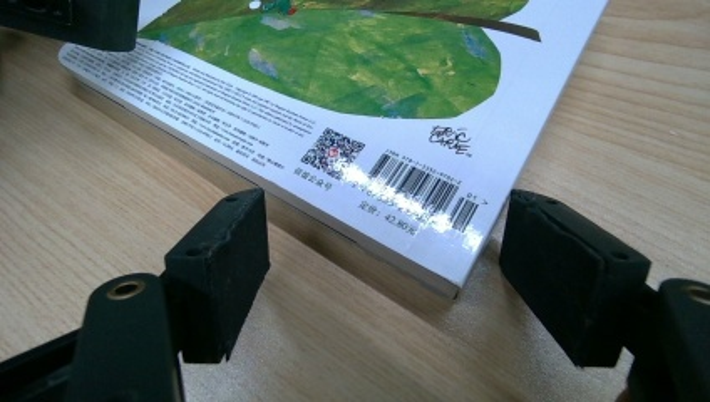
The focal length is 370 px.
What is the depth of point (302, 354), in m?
0.10
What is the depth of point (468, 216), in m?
0.09
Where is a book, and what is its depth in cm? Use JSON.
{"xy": [370, 104], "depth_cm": 12.3}
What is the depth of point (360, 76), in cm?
12.9
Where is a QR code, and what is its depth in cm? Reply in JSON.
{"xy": [334, 153], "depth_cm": 11.5}
